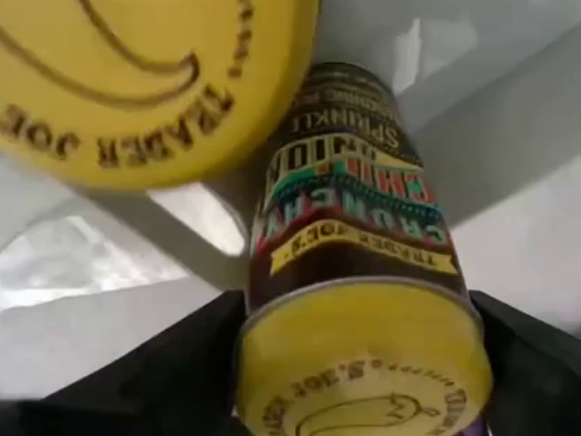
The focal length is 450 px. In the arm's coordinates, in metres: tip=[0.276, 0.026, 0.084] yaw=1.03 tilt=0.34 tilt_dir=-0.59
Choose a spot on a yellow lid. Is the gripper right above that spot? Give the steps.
Yellow lid: at (361, 344)
Going straight down, the gripper lands at: (345, 128)
Error right in the image ≈ -0.002 m
Error up in the image ≈ 0.025 m (measured parallel to the ground, though from here the point appears below the landing spot)
Image right, in the arm's axes = (cos(yaw), sin(yaw)) = (cos(1.03), sin(1.03)) = (0.515, 0.857)
Image up, in the arm's axes = (-sin(yaw), cos(yaw)) = (-0.857, 0.515)
Move = error right · image right + error up · image up = -0.002 · (0.515, 0.857) + 0.025 · (-0.857, 0.515) = (-0.022, 0.011) m
New position = tip + move = (0.276, 0.026) + (-0.022, 0.011) = (0.254, 0.037) m
Distance to move = √((-0.022)² + 0.011²) = 0.025 m
Lined up (within 0.02 m)? 0.025 ≥ 0.02, so no
